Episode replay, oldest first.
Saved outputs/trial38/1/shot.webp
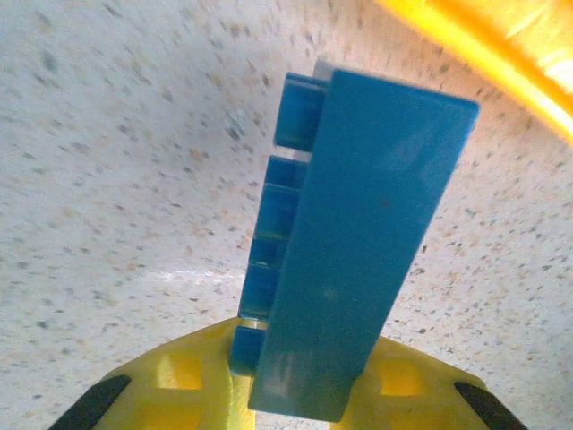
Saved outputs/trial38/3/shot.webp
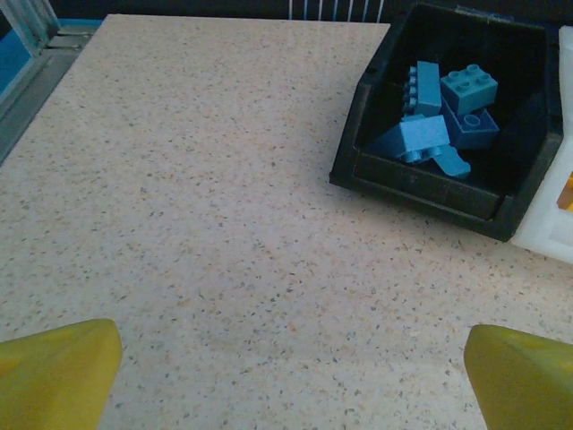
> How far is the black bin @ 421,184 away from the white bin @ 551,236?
About 7.9 cm, straight-line.
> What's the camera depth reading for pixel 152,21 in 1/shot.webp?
Roughly 11.4 cm.
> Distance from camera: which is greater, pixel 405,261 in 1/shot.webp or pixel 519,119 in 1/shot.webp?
Pixel 519,119 in 1/shot.webp, it's more distant.
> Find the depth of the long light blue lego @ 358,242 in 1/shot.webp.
About 5.9 cm from the camera.
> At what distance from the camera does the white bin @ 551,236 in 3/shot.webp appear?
Somewhere near 20.3 cm.
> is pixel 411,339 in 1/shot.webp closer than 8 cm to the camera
No
